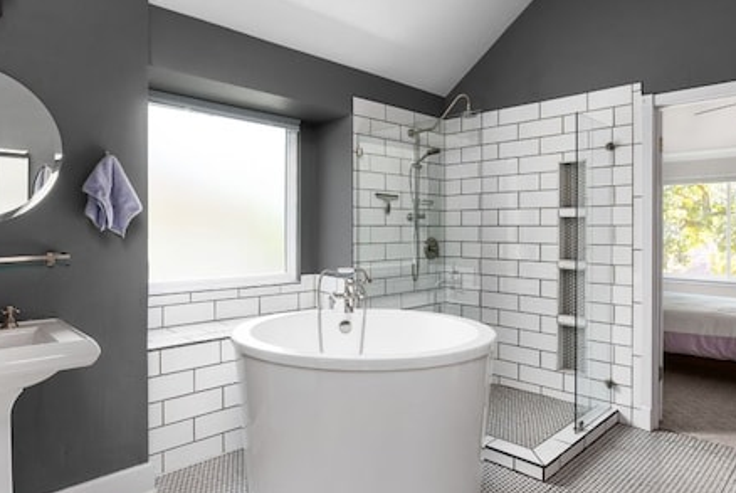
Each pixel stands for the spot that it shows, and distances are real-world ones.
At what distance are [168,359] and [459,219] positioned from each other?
1.98 m

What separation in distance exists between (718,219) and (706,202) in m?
0.27

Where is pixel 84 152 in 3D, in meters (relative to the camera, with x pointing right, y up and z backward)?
(-1.26, 0.42, -2.16)

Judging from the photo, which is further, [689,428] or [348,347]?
[689,428]

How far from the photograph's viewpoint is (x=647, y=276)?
311cm

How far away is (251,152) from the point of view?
11.3 ft

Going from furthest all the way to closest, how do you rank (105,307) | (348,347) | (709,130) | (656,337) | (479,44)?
(709,130) → (479,44) → (656,337) → (348,347) → (105,307)

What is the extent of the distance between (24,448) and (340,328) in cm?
145

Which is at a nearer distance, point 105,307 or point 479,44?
point 105,307

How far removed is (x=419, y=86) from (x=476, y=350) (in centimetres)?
261

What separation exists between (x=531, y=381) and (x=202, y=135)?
2842 millimetres

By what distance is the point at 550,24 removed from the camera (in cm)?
349

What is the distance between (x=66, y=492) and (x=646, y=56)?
385cm

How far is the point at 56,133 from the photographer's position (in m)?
2.06

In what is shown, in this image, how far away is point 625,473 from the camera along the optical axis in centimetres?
262

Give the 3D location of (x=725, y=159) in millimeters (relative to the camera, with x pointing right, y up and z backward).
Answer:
(4724, 1171, -6697)

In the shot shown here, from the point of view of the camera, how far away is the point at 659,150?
10.2ft

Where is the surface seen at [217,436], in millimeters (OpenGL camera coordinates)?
(-820, -1026, -2744)

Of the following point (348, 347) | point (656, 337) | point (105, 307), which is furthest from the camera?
point (656, 337)

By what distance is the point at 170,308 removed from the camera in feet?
9.73

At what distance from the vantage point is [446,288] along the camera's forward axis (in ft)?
10.8

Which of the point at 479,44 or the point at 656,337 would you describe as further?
the point at 479,44

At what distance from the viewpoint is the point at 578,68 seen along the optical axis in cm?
338
